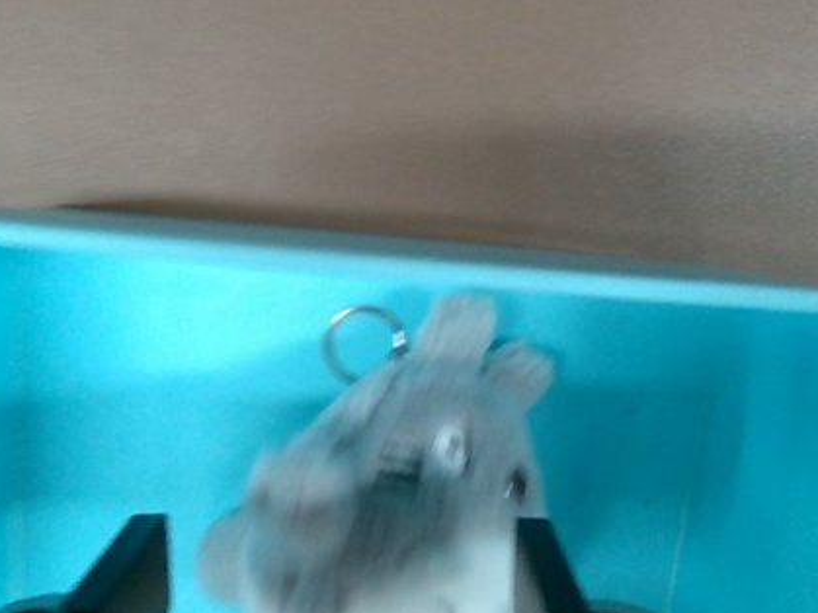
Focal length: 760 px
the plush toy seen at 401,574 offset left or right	right by 0.013 metres
